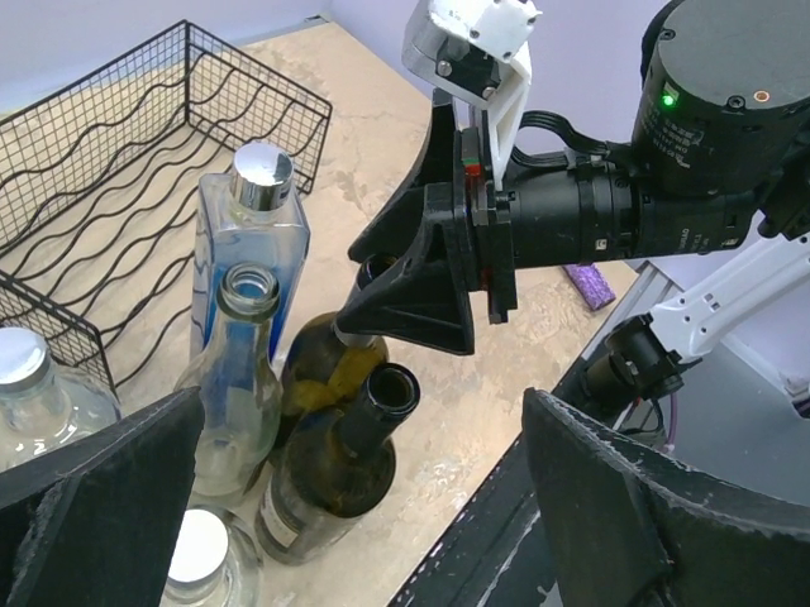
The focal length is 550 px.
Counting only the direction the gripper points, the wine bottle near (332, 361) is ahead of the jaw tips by 13.8 cm.
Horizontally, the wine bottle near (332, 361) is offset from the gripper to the left.
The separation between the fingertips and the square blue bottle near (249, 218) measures 19.7 cm.
